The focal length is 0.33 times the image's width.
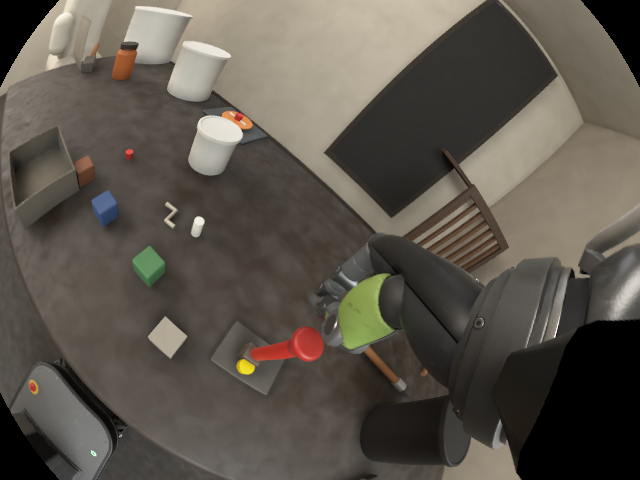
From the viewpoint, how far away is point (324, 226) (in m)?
0.525

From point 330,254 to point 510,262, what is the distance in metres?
1.569

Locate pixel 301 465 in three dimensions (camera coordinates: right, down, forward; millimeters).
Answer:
(-26, 319, 180)

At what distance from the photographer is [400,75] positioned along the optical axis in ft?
4.418

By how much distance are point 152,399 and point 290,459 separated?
19.7 cm

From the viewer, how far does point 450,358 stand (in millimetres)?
50

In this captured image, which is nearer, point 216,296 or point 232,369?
point 232,369

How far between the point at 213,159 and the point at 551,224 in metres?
2.023

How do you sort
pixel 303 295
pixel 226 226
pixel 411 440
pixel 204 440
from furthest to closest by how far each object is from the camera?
pixel 303 295
pixel 226 226
pixel 411 440
pixel 204 440

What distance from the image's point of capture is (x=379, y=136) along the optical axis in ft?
5.625

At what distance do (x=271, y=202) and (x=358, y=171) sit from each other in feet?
5.543

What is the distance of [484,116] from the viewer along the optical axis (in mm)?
1248

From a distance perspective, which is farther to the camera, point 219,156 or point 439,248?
point 439,248

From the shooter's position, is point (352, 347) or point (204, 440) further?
point (204, 440)

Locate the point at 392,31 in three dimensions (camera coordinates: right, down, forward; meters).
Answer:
(0.640, -1.841, 1.161)

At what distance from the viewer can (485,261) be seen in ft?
3.731

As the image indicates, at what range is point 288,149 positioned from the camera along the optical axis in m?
2.149

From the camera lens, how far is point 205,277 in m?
0.274

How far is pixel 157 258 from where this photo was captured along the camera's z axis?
0.211 meters

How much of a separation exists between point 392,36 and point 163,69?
6.028 feet

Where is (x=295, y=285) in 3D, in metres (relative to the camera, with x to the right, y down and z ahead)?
(-0.043, 0.081, 0.371)

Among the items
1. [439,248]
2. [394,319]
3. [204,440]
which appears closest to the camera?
[394,319]

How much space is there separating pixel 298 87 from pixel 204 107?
1.676m
